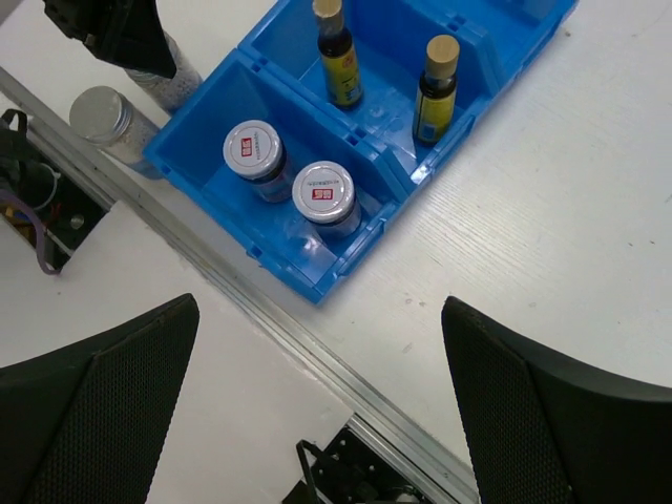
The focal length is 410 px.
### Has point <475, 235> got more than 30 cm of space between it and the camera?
Yes.

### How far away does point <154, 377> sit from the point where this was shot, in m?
About 0.114 m.

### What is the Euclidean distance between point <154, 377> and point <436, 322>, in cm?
About 38.3 cm.

